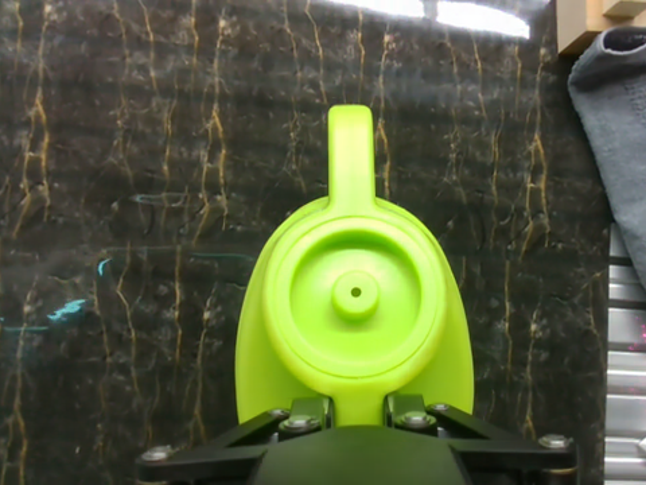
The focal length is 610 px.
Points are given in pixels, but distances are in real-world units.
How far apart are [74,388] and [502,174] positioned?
1.376ft

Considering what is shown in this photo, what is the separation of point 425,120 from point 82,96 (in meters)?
0.30

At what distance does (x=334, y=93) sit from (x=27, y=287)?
1.019 feet

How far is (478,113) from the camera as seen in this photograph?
55.7 centimetres

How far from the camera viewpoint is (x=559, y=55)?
1.843ft

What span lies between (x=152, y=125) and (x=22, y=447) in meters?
0.29

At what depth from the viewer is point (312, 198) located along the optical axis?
548mm

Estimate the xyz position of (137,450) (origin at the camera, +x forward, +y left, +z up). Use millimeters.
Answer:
(534, 156, -176)

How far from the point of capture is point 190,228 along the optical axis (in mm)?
542

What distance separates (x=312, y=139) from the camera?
1.802ft

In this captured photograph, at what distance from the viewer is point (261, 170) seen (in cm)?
54.6

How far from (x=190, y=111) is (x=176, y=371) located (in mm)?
226

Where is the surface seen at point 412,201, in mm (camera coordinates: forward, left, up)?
(551, -82, 38)

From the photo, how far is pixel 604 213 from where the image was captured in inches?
21.96

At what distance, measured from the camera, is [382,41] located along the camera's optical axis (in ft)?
1.82

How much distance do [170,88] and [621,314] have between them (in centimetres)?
46.1

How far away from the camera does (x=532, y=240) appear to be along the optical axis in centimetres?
55.4

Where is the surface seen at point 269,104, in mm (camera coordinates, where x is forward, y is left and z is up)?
(549, 47, 124)
